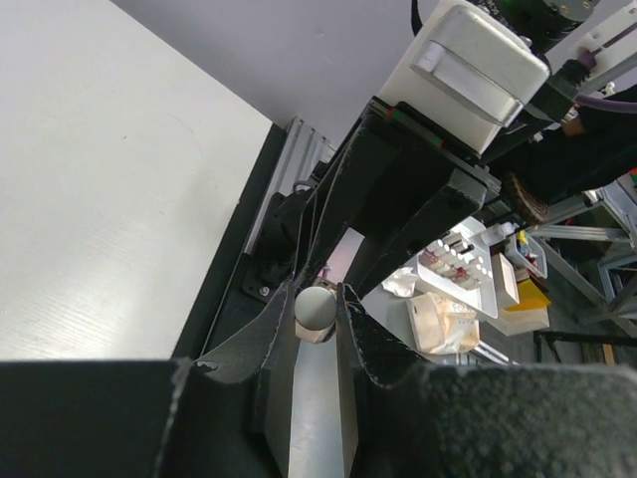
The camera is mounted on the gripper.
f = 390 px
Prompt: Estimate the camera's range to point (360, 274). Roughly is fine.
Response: 23 centimetres

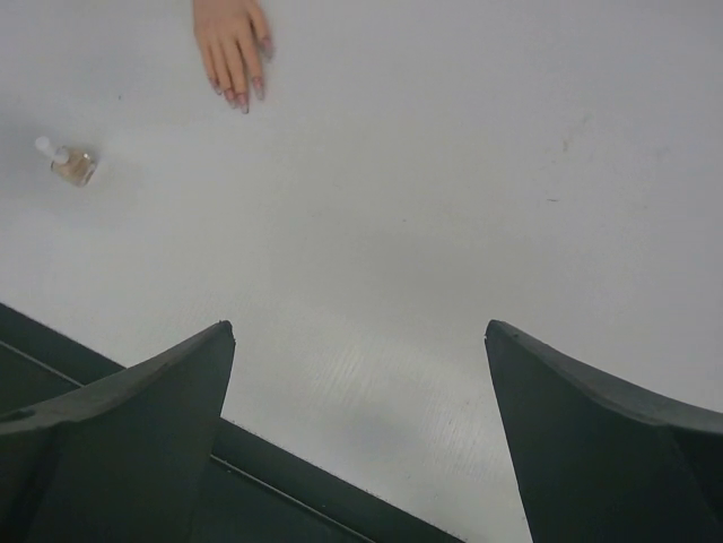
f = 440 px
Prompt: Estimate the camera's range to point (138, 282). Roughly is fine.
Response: 47 centimetres

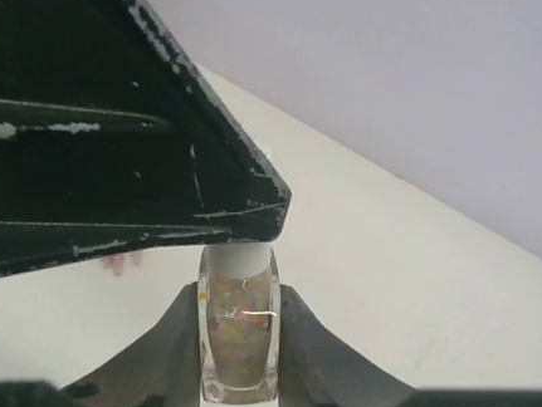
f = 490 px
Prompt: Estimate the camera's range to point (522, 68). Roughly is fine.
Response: 61 centimetres

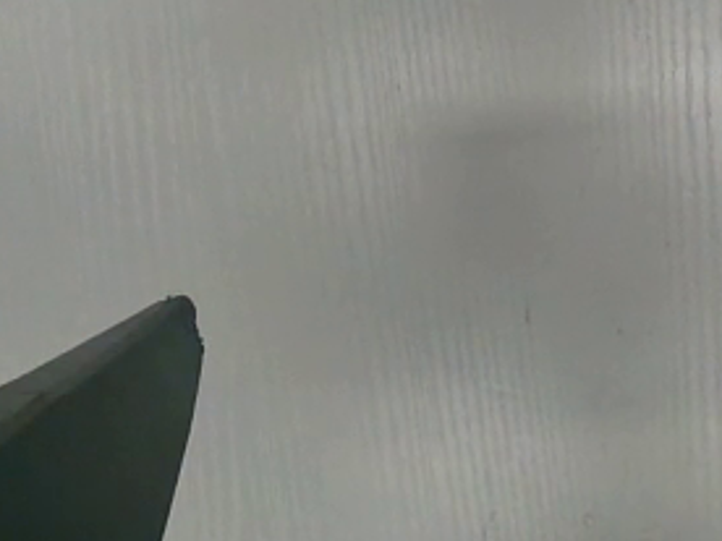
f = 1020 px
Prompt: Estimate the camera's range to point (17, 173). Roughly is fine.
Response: 32 centimetres

